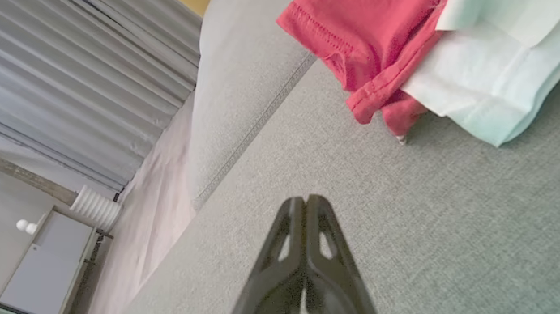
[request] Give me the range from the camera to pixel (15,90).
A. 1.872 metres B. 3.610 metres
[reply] B.
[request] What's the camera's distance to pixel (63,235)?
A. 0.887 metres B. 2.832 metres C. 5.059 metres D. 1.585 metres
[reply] B.
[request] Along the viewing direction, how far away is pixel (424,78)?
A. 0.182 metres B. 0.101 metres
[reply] A.
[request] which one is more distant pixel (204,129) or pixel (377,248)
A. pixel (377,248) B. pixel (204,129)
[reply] B.
